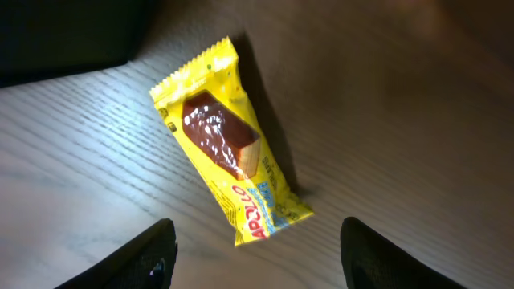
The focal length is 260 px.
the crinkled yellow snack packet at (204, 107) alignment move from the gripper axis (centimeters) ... left by 3 and up by 3
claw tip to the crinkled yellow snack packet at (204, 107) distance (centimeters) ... 7
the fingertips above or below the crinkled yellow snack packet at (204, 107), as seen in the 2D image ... below
